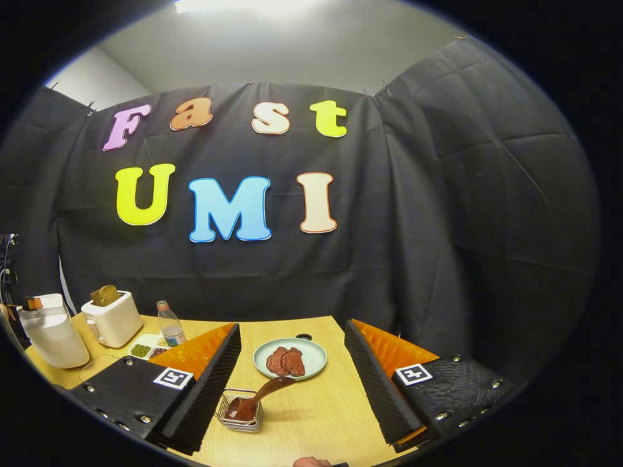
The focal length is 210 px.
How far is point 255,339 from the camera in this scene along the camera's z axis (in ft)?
1.826

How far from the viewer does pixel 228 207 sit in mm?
801

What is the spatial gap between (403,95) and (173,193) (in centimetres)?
132.1

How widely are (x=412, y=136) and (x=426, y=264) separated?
0.684 metres

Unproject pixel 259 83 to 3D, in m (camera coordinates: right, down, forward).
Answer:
(-0.249, -0.930, 0.828)

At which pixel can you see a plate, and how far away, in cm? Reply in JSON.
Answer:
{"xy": [313, 357], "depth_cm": 44.7}

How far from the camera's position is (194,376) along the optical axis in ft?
0.199

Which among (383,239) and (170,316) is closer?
(170,316)

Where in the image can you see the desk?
[315, 414]

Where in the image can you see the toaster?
[112,318]

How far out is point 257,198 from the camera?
833mm

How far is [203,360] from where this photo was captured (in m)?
0.077

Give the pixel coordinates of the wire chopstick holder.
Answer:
[241, 419]

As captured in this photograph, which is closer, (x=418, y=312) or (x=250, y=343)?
(x=250, y=343)

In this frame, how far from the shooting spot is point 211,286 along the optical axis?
76.9cm

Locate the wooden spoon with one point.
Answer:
(257, 399)

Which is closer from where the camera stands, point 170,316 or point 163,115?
point 170,316

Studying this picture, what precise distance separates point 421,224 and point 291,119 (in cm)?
81.7

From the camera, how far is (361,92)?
3.538ft

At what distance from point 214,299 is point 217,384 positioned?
819 mm

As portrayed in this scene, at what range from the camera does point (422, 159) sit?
79.7cm

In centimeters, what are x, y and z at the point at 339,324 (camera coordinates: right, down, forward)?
(13.7, 46.6, 86.0)
